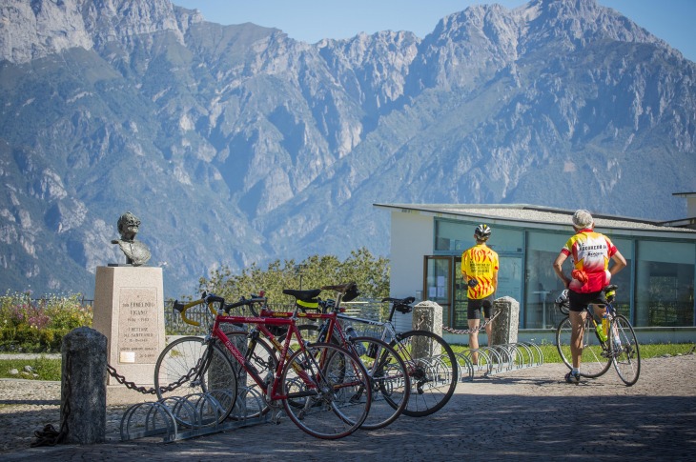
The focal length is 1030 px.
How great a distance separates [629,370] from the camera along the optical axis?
11.1m

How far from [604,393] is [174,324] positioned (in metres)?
23.3

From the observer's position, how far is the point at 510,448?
24.9 ft

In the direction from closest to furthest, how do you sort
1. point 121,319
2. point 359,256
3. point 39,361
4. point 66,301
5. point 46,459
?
point 46,459
point 121,319
point 39,361
point 66,301
point 359,256

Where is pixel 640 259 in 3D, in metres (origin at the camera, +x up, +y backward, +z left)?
(-0.75, -27.25, -7.70)

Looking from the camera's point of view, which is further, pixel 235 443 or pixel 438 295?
pixel 438 295

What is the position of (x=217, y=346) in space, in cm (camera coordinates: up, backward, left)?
(-102, -909, 115)

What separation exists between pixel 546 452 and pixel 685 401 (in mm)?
3087

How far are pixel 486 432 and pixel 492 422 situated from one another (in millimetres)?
529

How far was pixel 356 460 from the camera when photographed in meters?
7.27

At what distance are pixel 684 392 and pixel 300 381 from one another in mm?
4314

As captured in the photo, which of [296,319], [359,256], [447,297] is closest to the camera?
[296,319]

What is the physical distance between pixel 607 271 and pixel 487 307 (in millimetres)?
2518

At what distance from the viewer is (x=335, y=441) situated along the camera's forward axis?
26.6 ft

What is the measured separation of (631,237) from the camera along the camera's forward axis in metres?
27.2

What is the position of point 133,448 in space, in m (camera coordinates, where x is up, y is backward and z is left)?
(-1.65, -7.86, 1.63)

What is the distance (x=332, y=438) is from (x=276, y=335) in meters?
1.16

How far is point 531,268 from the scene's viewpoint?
30016mm

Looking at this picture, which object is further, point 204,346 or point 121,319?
point 121,319

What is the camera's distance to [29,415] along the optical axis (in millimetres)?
11203

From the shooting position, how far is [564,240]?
29.1 m

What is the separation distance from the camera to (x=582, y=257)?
11.1m

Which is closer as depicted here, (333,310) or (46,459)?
(46,459)
